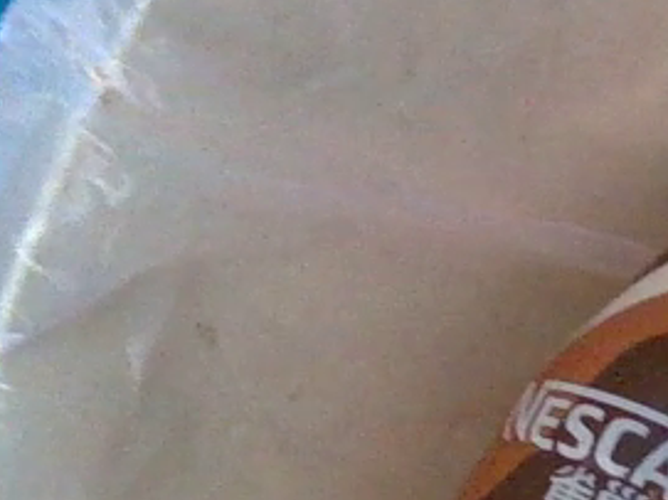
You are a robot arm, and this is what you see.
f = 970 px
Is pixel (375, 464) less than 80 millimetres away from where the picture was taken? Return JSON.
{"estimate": false}
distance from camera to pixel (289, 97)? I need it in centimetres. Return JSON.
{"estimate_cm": 14}
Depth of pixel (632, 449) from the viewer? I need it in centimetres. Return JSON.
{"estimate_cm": 14}
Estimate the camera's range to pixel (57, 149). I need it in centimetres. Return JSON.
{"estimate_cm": 13}
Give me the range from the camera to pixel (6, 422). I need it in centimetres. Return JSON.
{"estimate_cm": 13}
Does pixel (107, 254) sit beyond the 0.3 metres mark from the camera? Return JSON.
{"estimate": false}
